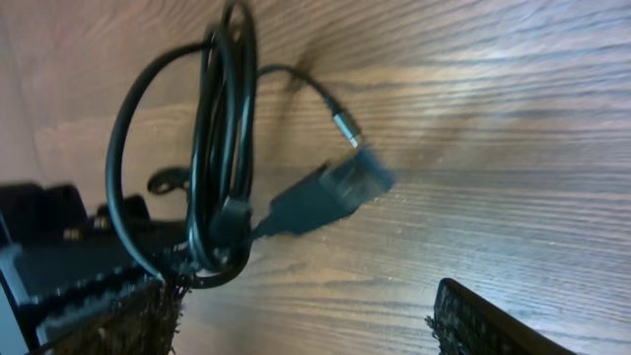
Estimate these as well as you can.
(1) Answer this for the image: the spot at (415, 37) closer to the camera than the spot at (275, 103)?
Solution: yes
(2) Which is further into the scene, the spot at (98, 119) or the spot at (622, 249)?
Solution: the spot at (98, 119)
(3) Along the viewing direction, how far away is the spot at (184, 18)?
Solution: about 32.2 centimetres
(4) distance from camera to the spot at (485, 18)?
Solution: about 18.4 centimetres
